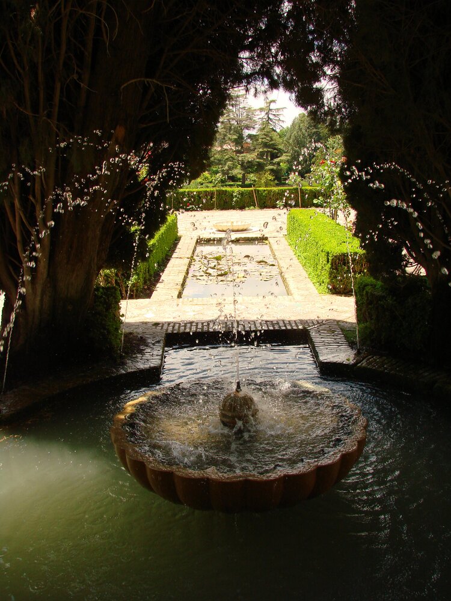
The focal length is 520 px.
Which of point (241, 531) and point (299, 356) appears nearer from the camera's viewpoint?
point (241, 531)

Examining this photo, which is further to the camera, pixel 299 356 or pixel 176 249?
pixel 176 249

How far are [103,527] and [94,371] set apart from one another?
2.37 meters

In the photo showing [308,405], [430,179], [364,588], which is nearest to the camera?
[364,588]

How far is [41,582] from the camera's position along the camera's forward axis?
267cm

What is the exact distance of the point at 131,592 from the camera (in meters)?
2.58

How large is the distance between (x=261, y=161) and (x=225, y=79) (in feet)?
94.1

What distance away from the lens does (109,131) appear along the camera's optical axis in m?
5.11

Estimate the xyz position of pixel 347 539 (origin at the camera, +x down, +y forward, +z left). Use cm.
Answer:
(132, 290, -67)

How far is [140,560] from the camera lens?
2.80m

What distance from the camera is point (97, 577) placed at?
2688 millimetres

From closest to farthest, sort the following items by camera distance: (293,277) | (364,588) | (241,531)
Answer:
(364,588) → (241,531) → (293,277)

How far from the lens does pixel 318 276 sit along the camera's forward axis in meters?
9.59

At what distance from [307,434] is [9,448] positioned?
89.7 inches

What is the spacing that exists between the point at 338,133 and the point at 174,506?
4.25m

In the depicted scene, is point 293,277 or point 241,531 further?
point 293,277

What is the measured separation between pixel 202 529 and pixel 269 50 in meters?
4.99

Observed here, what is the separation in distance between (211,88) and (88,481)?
434 cm

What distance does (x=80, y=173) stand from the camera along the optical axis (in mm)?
5082

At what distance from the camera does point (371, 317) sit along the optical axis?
19.4ft

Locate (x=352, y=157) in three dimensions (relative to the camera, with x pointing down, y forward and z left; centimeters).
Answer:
(-149, 546, -133)

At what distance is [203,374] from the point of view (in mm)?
5438

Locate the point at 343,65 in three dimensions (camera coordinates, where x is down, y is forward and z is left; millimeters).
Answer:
(-2234, 4973, -1115)
